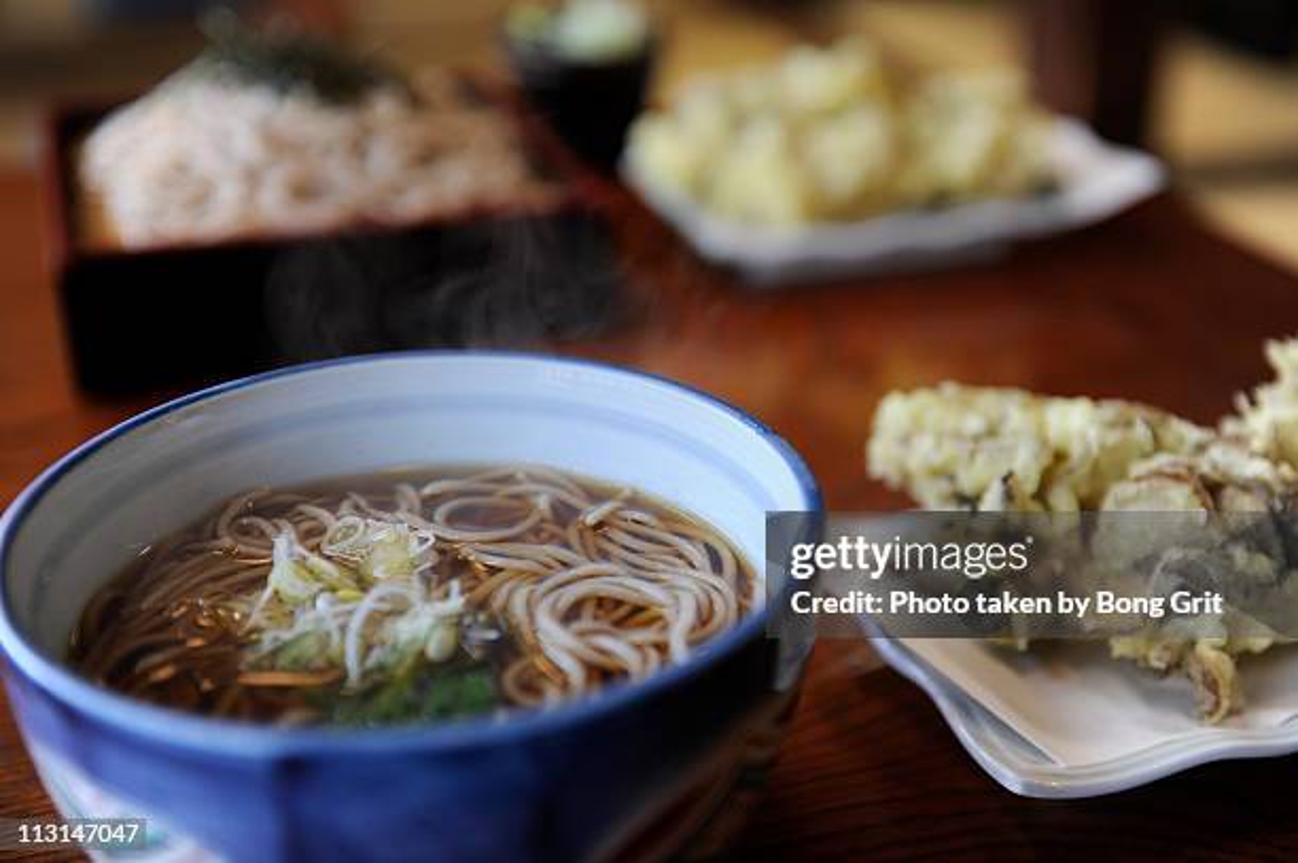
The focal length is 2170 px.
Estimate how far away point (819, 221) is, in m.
0.773
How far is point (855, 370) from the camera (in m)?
0.708
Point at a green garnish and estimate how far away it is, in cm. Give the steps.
Location: (289, 64)
Edges: (204, 49), (408, 85)
Span in pixels = √((408 − 204)² + (85 − 49)²) = 207 px
Physical span ≈ 7.8 cm
Depth = focal length × physical span / span in pixels = 2170 × 7.8 / 207 = 81.8 cm
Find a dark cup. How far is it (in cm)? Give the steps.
Location: (584, 96)
Edges: (505, 49), (630, 121)
Span in pixels = √((630 − 505)² + (121 − 49)²) = 144 px
Physical span ≈ 5.8 cm
Depth = focal length × physical span / span in pixels = 2170 × 5.8 / 144 = 87.4 cm
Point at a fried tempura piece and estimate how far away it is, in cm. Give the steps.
Location: (1016, 448)
Edges: (868, 448), (1207, 435)
Span in pixels = √((1207 − 868)² + (448 − 435)²) = 339 px
Physical span ≈ 8.9 cm
Depth = focal length × physical span / span in pixels = 2170 × 8.9 / 339 = 57.0 cm
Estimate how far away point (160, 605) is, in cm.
50.7
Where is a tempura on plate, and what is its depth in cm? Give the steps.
Location: (843, 138)
Edges: (630, 147), (1046, 134)
Span in pixels = √((1046 − 630)² + (147 − 134)²) = 416 px
Physical span ≈ 15.3 cm
Depth = focal length × physical span / span in pixels = 2170 × 15.3 / 416 = 79.8 cm
